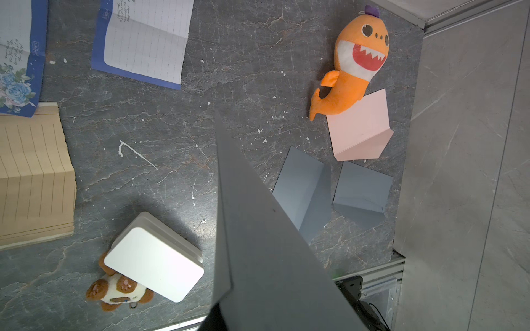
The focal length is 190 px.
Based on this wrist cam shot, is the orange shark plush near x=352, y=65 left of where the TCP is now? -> no
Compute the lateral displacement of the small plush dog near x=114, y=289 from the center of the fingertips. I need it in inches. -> 9.1 to the left
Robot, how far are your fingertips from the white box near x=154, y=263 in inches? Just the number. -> 11.2
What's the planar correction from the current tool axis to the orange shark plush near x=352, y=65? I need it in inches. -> 7.3 to the right, 2.9 up
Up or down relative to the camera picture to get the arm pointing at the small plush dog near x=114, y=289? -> down
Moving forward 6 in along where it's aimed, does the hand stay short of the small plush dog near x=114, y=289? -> no
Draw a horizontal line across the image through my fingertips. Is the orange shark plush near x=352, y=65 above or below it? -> above
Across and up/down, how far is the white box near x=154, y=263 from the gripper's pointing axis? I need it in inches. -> 6.8 to the left, 7.3 down
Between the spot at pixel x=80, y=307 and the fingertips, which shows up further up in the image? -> the fingertips
